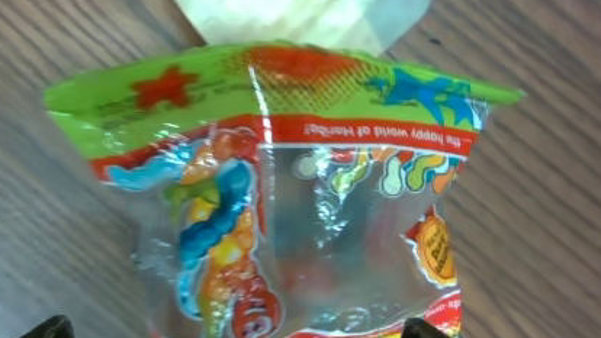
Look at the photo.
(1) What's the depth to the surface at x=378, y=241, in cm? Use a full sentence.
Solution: Measured from the camera, the surface at x=378, y=241 is 15.0 cm away.
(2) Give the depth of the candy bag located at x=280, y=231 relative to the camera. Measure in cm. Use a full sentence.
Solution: The candy bag located at x=280, y=231 appears at a camera distance of 13.6 cm.
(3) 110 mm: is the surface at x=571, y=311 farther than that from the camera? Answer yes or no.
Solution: Yes.
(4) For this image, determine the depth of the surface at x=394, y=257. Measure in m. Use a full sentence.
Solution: The camera sees the surface at x=394, y=257 at a depth of 0.154 m.
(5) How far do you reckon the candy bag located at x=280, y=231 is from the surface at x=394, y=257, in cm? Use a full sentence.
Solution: The distance separating the candy bag located at x=280, y=231 and the surface at x=394, y=257 is roughly 4.1 cm.
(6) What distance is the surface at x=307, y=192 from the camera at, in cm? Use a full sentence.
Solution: The surface at x=307, y=192 has a depth from the camera of 13.6 cm.
